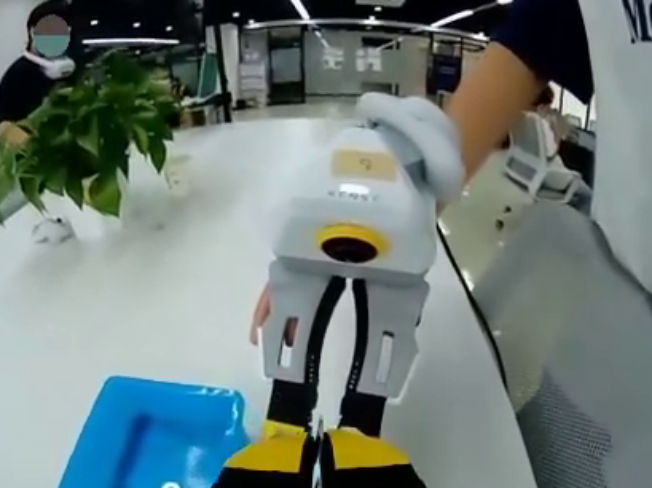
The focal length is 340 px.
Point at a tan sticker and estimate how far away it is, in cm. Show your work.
Pixel: (351, 163)
Edges: (331, 161), (395, 167)
Size in pixels = sqrt((395 - 331)**2 + (167 - 161)**2) = 64 px
Actual size ~ 2.5 cm
Depth = focal length * actual size / size in pixels = 340 * 2.5 / 64 = 13.3 cm
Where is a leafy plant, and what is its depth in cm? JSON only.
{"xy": [86, 126], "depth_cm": 37.2}
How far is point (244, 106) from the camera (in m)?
5.80
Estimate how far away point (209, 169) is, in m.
0.86
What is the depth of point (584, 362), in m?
0.24
